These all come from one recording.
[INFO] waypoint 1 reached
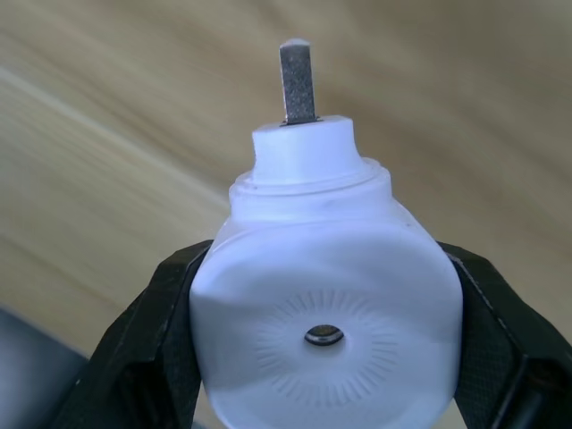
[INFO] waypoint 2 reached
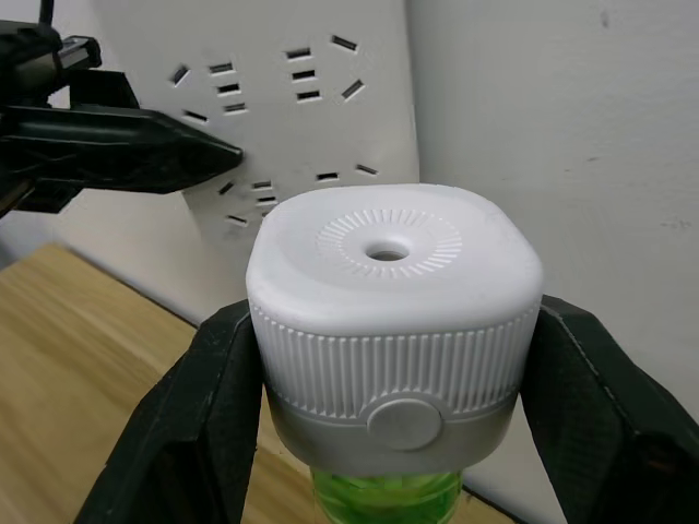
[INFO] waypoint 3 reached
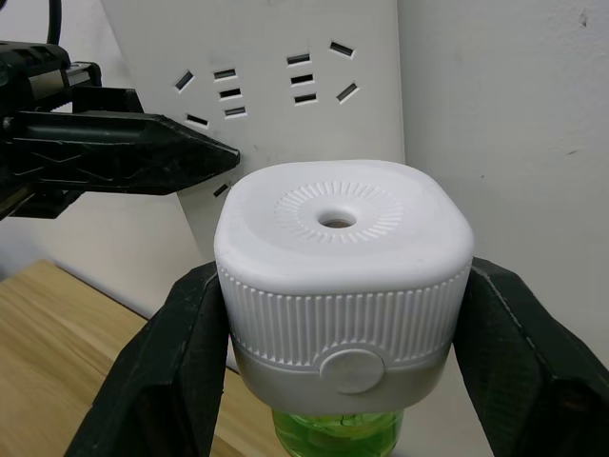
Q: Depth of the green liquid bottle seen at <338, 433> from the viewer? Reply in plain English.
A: It's 9.4 centimetres away.
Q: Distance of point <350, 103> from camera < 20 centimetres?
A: Yes
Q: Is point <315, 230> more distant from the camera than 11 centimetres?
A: No
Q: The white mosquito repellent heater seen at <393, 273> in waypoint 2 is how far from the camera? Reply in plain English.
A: I'd say 7.7 centimetres.
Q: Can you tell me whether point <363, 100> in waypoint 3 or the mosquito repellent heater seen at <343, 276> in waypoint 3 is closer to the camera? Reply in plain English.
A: Closer: the mosquito repellent heater seen at <343, 276> in waypoint 3
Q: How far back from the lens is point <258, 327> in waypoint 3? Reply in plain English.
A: Around 7.5 centimetres.
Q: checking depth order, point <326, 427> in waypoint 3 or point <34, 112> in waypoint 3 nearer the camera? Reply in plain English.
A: Looks like point <326, 427> in waypoint 3.
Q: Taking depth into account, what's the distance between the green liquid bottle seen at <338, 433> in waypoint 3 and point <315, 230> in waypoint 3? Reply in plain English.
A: Close to 5.4 centimetres.
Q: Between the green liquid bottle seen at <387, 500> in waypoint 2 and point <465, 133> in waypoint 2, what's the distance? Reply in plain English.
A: Estimated: 14.9 centimetres.
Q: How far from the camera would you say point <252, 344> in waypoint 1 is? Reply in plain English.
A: That's 7.3 centimetres.
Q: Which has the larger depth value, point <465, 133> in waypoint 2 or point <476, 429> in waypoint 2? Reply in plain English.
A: That would be point <465, 133> in waypoint 2.
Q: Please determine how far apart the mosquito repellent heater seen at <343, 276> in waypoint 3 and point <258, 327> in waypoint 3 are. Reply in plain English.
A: It's about 2.1 centimetres.
